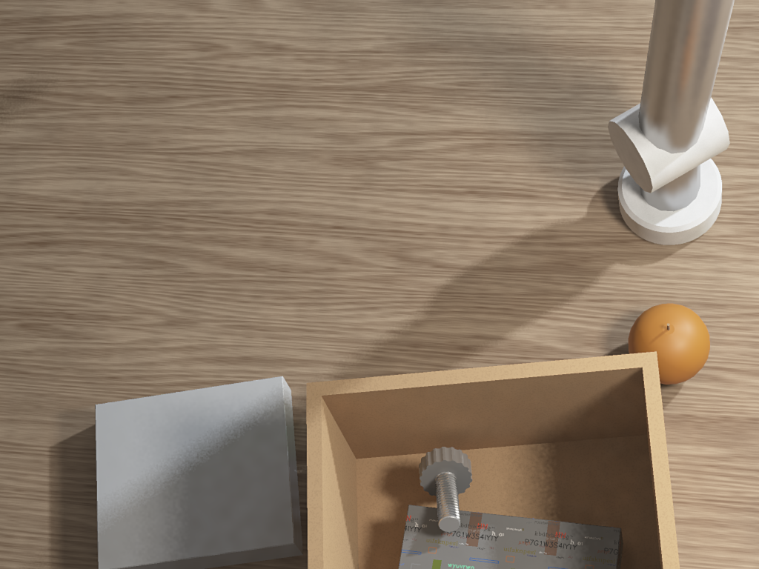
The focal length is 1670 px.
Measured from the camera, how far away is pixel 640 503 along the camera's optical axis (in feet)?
4.98

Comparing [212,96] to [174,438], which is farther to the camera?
[212,96]

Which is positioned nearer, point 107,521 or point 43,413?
point 107,521

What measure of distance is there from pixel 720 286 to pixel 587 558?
1.026 ft

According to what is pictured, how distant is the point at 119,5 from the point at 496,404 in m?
0.70

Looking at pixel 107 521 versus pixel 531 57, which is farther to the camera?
pixel 531 57

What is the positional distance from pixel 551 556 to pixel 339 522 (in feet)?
0.62

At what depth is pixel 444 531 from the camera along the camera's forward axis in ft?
4.87

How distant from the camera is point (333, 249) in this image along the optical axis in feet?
5.53

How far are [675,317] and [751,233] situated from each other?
0.15 m

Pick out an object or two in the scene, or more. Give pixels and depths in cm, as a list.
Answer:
- box (198, 478): 156.2 cm

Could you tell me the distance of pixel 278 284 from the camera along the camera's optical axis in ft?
5.50

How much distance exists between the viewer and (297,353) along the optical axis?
5.388 feet

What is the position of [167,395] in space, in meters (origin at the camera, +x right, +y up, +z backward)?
(-0.204, -0.107, -1.604)

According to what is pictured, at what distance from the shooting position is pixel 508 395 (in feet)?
4.74

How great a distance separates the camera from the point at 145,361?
166.7 cm

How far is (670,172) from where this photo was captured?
4.932 ft

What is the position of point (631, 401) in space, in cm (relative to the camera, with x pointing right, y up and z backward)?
(22.1, -10.3, -146.6)
